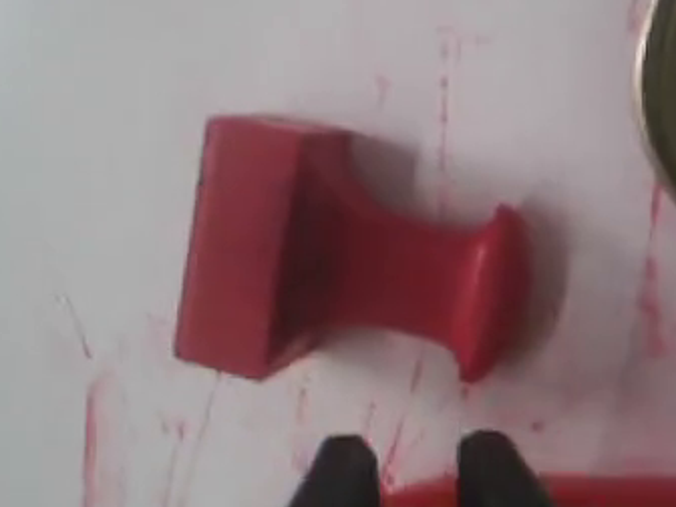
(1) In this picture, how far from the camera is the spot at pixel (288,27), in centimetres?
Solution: Around 17.9 cm.
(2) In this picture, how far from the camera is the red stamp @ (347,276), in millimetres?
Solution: Around 164 mm.
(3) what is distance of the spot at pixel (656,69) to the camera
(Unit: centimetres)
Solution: Around 14.5 cm.
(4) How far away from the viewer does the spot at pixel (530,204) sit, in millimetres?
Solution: Around 159 mm.
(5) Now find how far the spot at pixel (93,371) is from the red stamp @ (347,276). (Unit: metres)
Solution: Around 0.066 m.
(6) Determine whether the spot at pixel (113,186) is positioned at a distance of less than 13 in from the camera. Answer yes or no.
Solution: Yes.
